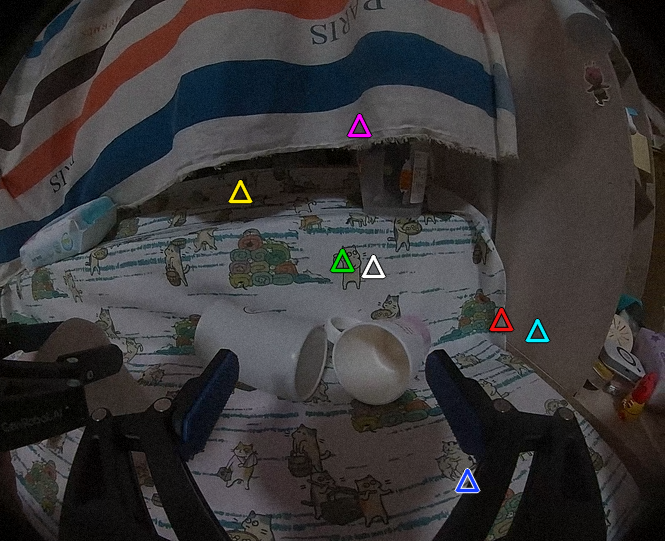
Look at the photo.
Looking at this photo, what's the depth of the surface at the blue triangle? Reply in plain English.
Estimated at 12.6cm.
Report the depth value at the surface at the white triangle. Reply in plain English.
Estimated at 29.2cm.
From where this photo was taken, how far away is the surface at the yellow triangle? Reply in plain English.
Maybe 37.5cm.
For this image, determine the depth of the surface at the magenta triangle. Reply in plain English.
The surface at the magenta triangle sits about 22.1cm away.
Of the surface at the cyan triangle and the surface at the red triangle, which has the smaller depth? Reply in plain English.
The surface at the cyan triangle.
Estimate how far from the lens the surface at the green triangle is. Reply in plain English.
Roughly 28.1cm.
